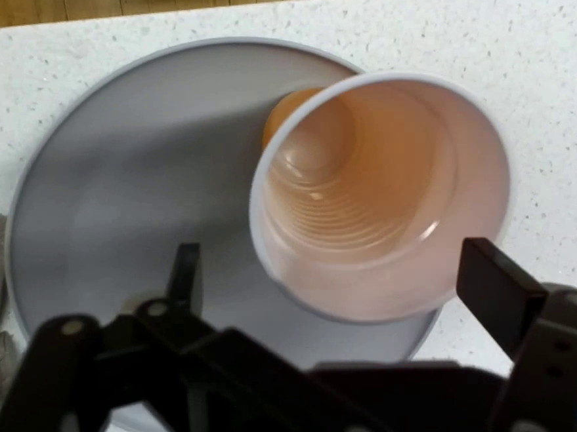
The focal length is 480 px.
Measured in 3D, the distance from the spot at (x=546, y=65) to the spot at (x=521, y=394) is 0.262 m.
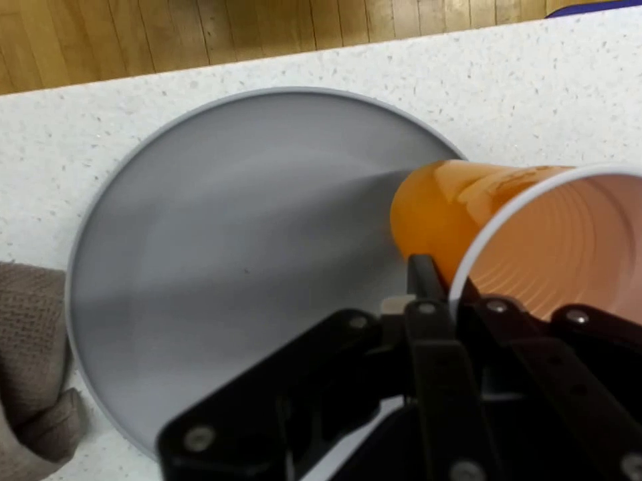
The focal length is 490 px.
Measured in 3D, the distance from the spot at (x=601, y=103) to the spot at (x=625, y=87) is 0.016 m.
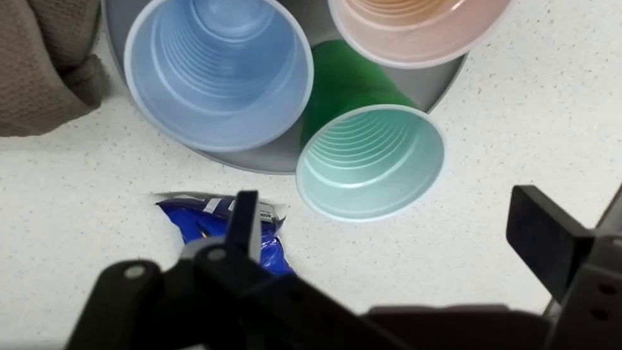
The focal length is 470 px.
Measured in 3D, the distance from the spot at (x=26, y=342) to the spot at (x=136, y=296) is 0.580 m.
